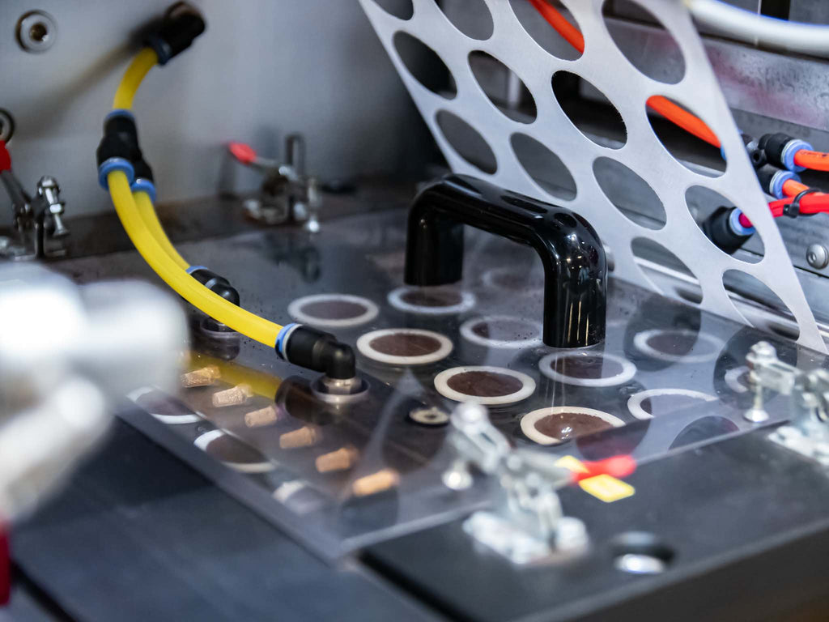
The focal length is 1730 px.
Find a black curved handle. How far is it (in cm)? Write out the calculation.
Position in the image: (521, 227)
Endpoints: (415, 202), (606, 296)
Size in the image = √((606 - 415)² + (296 - 202)²) = 213 px
Real size ≈ 9.2 cm
Depth = focal length × real size / size in the image = 1730 × 9.2 / 213 = 74.7 cm
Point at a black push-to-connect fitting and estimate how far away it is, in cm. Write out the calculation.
Position in the image: (318, 352)
Endpoints: (278, 342), (355, 368)
Size in the image = √((355 - 278)² + (368 - 342)²) = 81 px
Real size ≈ 3.3 cm
Depth = focal length × real size / size in the image = 1730 × 3.3 / 81 = 70.5 cm
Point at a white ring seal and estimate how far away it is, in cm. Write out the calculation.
Position in the image: (554, 411)
Endpoints: (520, 426), (623, 421)
Size in the image = √((623 - 520)² + (426 - 421)²) = 103 px
Real size ≈ 4.1 cm
Depth = focal length × real size / size in the image = 1730 × 4.1 / 103 = 68.9 cm
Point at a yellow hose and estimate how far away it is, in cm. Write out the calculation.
Position in the image: (180, 275)
Endpoints: (107, 181), (271, 347)
Size in the image = √((271 - 107)² + (347 - 181)²) = 233 px
Real size ≈ 10.2 cm
Depth = focal length × real size / size in the image = 1730 × 10.2 / 233 = 75.7 cm
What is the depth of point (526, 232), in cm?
74.4
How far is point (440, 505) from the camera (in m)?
0.61
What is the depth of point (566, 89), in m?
0.95
